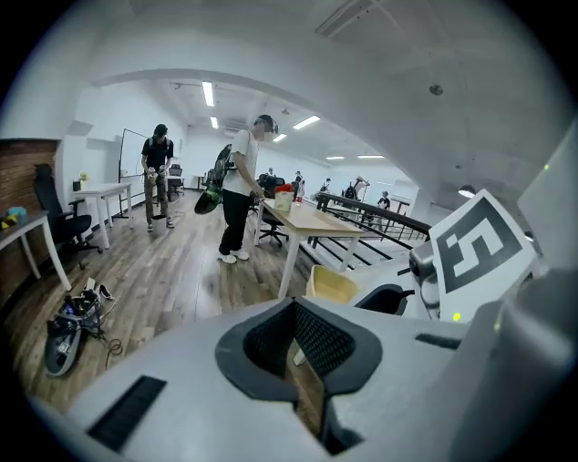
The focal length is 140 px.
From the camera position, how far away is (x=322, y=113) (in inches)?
61.16

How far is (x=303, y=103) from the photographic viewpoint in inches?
54.77

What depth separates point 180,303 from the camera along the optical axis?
0.888 m

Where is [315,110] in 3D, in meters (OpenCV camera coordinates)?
(0.368, -1.661, 1.516)

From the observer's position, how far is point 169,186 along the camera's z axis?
3.552m

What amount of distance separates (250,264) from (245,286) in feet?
1.239

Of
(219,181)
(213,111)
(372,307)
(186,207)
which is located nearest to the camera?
(372,307)

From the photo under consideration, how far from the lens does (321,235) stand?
1.046 meters

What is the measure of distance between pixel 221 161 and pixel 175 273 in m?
1.254

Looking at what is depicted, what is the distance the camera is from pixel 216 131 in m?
4.612

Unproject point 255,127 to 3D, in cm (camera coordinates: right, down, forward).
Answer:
(-36.6, -113.7, 127.3)

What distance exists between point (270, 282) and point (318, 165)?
5.874m

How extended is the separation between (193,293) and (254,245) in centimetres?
117.8

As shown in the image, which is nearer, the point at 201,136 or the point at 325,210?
the point at 325,210

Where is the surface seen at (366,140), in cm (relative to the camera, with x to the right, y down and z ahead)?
(139.3, -161.5, 200.2)

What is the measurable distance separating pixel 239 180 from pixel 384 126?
267.2 cm

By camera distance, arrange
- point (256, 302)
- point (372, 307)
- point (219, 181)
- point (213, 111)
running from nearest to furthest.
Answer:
1. point (372, 307)
2. point (256, 302)
3. point (219, 181)
4. point (213, 111)

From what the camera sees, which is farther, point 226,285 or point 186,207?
point 186,207

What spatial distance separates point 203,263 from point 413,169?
15.716 feet

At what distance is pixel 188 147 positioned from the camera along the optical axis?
453.4 centimetres

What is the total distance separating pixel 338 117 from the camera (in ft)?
5.122

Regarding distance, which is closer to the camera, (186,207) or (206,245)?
(206,245)

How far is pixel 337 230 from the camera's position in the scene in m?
1.097
